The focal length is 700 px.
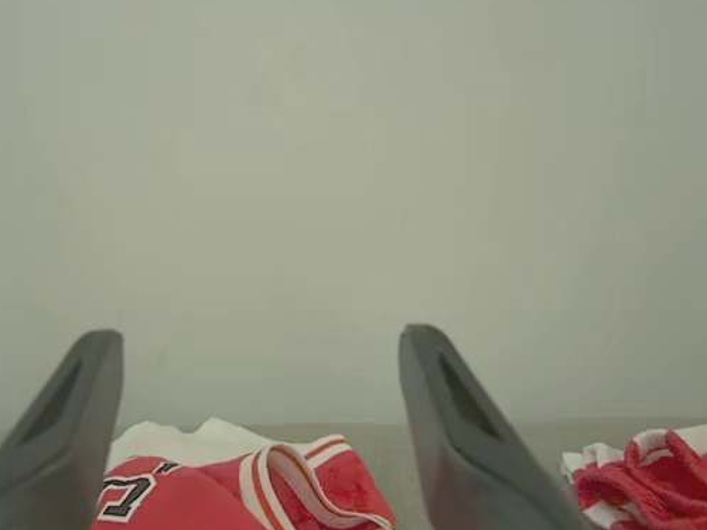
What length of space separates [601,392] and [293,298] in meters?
0.282

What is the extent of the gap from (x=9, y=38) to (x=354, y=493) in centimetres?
44.8

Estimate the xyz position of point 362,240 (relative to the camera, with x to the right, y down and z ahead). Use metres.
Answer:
(0.006, -0.020, 0.581)

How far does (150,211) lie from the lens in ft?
1.872

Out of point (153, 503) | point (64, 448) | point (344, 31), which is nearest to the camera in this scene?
point (64, 448)

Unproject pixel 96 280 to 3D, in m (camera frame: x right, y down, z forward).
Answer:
(-0.225, 0.013, 0.583)

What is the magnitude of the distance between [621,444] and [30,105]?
508 millimetres

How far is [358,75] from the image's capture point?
0.553 m

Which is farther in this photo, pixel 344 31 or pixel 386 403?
pixel 386 403

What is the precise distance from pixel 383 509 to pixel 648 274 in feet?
1.168

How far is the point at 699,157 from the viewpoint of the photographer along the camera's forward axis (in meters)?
0.573

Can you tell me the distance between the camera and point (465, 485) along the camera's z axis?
0.082 metres

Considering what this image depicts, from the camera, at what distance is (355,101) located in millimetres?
556

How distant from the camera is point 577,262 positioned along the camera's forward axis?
0.589 meters

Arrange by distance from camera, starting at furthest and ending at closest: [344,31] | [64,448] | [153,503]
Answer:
[344,31], [153,503], [64,448]

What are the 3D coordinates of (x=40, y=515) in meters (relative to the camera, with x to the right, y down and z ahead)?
(-0.036, 0.029, 0.074)

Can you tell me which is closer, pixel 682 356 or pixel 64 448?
pixel 64 448

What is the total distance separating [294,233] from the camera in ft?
1.897

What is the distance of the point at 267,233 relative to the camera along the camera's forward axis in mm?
578

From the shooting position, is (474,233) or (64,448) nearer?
(64,448)

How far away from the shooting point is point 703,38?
1.818 feet

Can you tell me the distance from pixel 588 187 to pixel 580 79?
83 millimetres

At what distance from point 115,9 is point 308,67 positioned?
0.157m
